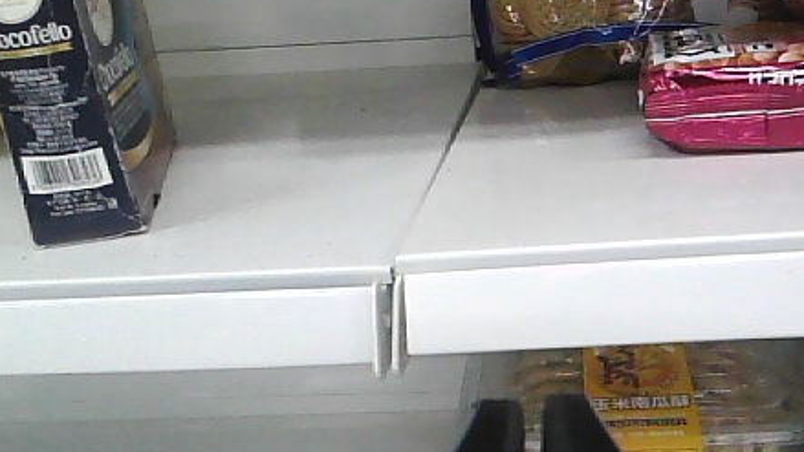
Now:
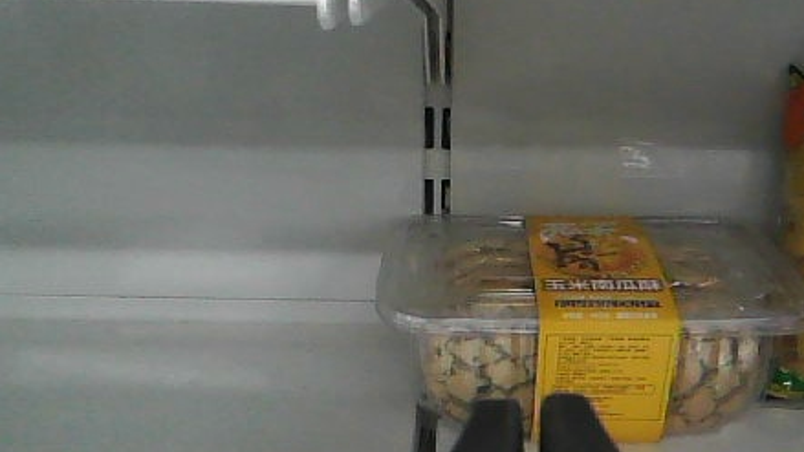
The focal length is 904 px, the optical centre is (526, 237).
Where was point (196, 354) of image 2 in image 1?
[326, 447]
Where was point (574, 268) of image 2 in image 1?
[618, 384]
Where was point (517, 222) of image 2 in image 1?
hidden
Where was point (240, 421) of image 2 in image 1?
out of view
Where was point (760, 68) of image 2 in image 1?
hidden
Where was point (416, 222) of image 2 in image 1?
hidden
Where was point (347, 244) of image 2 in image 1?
hidden
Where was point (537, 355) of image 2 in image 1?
out of view
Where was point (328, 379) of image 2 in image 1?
out of view
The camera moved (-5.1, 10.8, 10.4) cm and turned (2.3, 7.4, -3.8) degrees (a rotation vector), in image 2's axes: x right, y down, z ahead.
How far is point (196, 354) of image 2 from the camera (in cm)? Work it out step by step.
Same point in image 1: (326, 447)
Lens distortion: small
Corrected for the turn = (326, 447) rotated by (-2.3, -7.4, 3.8) degrees = (181, 476)
Parallax in y = 476 - 354 = 122 px
Pixels from centre = 476 - 237 = 239 px
Depth = (focal length × move down - pixels from centre × move ahead) / parallax = (904 × 10.8 - 239 × 10.4) / 122 = (9763.2 - 2485.6) / 122 = 7277.6 / 122 = 59.7 cm
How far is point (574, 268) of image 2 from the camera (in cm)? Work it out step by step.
Same point in image 1: (618, 384)
Lens distortion: small
Corrected for the turn = (618, 384) rotated by (-2.3, -7.4, 3.8) degrees = (490, 423)
Parallax in y = 423 - 268 = 155 px
Pixels from centre = 423 - 237 = 186 px
Depth = (focal length × move down - pixels from centre × move ahead) / parallax = (904 × 10.8 - 186 × 10.4) / 155 = (9763.2 - 1934.4) / 155 = 7828.8 / 155 = 50.5 cm
